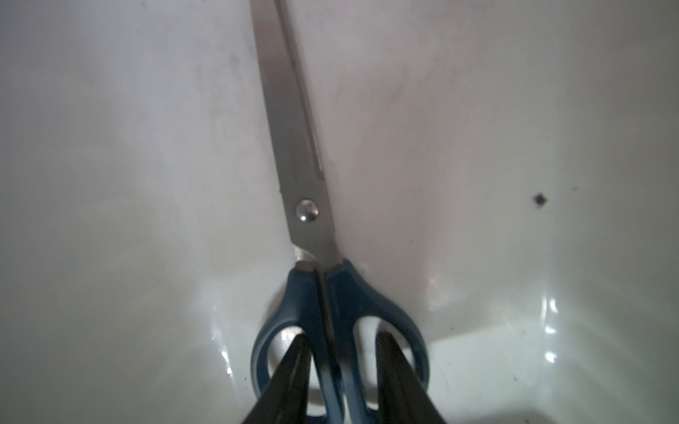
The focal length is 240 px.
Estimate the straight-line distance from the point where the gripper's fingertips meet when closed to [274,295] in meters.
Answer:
0.032

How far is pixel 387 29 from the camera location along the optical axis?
0.072 m

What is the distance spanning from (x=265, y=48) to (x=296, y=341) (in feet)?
0.307

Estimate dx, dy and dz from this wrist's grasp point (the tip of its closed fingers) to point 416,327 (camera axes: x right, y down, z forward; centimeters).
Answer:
(3.1, -0.7, 0.1)

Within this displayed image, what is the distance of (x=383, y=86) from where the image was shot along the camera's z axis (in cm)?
7.6

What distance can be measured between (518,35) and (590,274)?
3.16 inches

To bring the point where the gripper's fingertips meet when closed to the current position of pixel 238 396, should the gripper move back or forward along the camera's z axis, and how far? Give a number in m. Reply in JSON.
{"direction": "forward", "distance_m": 0.021}

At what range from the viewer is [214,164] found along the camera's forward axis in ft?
0.281

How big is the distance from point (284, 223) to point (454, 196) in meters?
0.062

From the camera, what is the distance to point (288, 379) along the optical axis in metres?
0.071

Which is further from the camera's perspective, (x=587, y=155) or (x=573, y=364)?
(x=573, y=364)

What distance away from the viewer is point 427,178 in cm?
8.2

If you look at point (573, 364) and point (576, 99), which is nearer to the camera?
point (576, 99)

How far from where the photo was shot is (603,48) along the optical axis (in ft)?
0.222

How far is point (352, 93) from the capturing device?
77mm

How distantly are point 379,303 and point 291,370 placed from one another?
38 mm

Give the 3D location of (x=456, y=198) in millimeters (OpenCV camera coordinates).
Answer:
(41, -4, 82)

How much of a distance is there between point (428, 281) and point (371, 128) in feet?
0.188

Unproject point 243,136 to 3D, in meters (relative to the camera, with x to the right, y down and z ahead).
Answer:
(-0.033, -0.024, 0.083)

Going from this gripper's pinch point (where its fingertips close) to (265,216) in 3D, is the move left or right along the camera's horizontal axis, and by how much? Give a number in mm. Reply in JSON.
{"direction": "left", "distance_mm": 28}

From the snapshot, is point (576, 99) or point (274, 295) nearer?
point (576, 99)

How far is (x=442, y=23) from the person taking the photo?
0.231 feet

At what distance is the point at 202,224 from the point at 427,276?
0.089m

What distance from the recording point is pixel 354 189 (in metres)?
0.085

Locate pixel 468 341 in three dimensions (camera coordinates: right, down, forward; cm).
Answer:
(5.4, 5.0, 9.7)
